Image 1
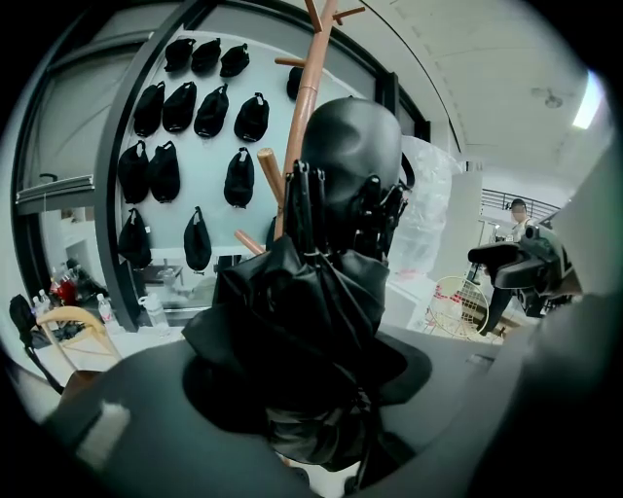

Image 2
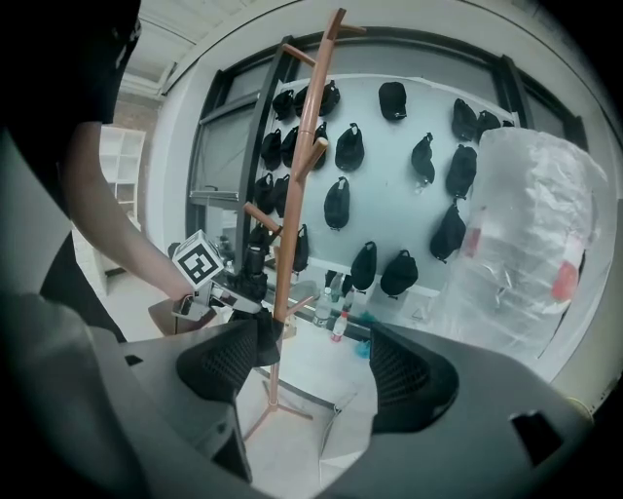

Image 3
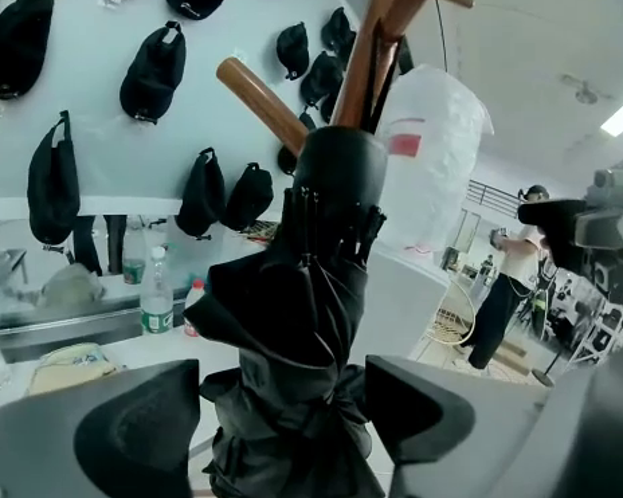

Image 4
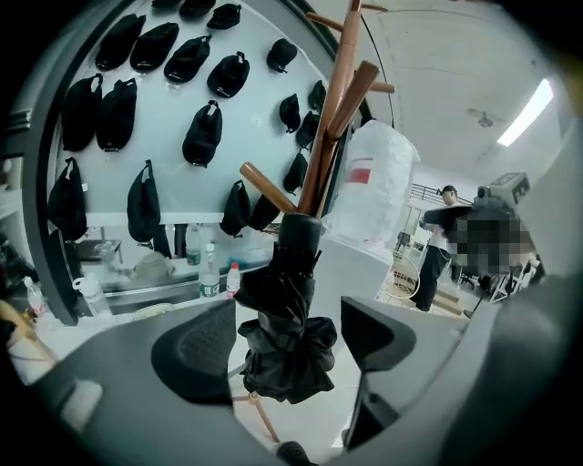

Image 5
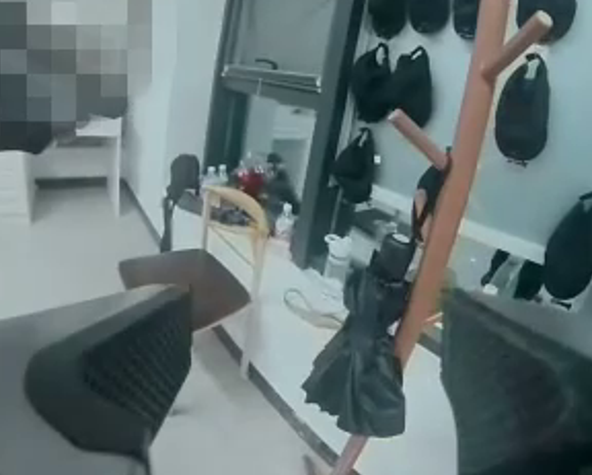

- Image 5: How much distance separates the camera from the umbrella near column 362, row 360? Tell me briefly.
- It's about 40.4 cm away.
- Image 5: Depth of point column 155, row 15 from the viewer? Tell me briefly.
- About 156.0 cm.
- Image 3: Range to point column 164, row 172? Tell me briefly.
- Its depth is about 46.1 cm.
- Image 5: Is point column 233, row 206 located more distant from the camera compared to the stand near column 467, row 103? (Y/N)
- Y
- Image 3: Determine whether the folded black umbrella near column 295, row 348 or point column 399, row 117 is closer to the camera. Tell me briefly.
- The folded black umbrella near column 295, row 348 is closer.
